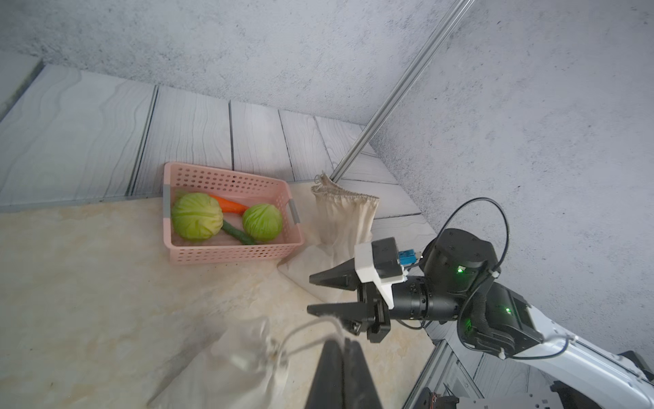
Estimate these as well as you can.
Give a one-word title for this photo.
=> Robotics
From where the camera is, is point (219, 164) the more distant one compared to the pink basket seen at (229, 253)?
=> yes
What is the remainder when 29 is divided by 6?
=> The remainder is 5.
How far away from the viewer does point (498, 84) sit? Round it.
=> 25 in
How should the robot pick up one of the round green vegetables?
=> It should open its fingers wide, close them gently around the sides and lift slowly so the vegetable doesn't slip or bruise.
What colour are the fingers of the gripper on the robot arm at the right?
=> The gripper's fingers are black.
